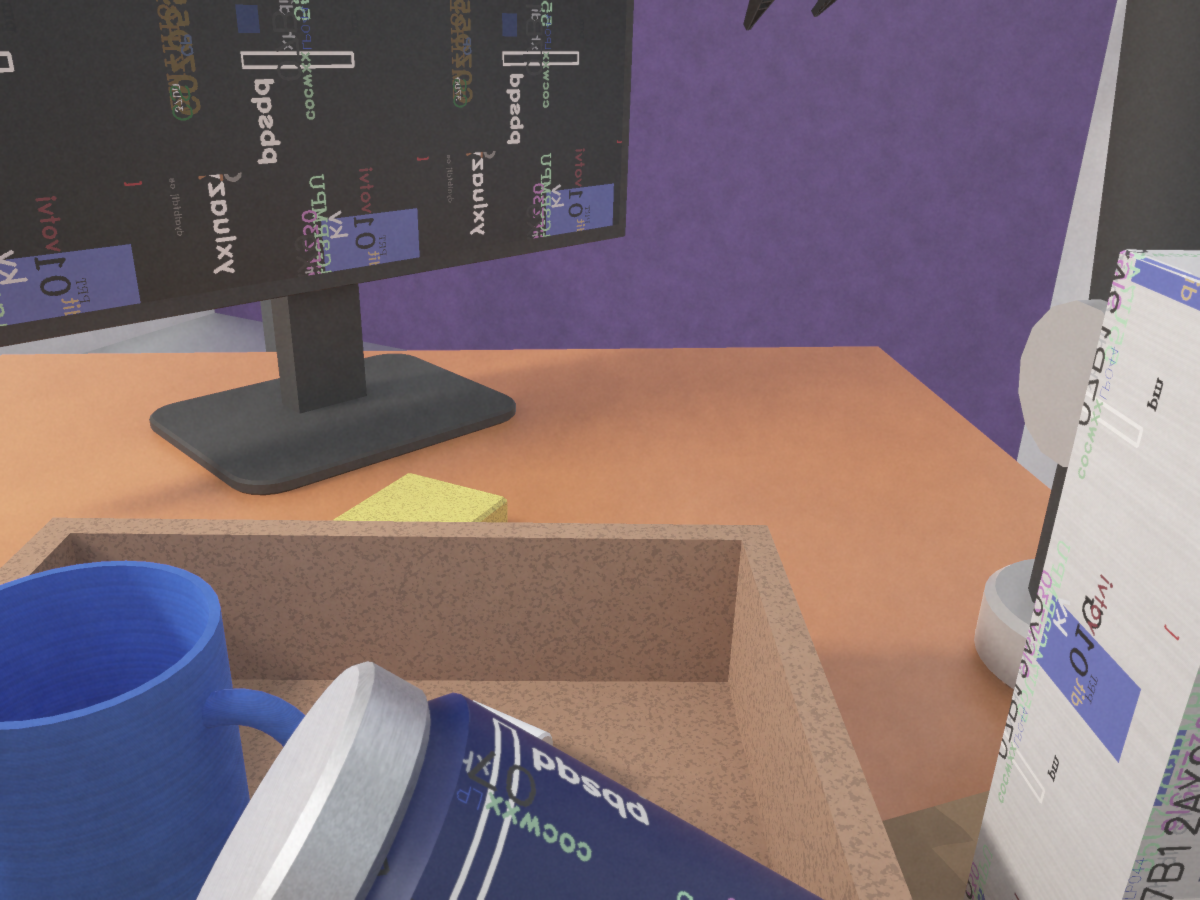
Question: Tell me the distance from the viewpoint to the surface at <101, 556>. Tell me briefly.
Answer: Relative to the camera, the surface at <101, 556> sits at a depth of 400 mm.

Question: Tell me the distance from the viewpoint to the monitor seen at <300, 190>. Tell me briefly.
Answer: Relative to the camera, the monitor seen at <300, 190> sits at a depth of 632 mm.

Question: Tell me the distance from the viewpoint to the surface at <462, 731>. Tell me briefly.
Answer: Relative to the camera, the surface at <462, 731> sits at a depth of 171 mm.

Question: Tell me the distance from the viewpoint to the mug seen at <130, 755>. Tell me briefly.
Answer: Relative to the camera, the mug seen at <130, 755> sits at a depth of 254 mm.

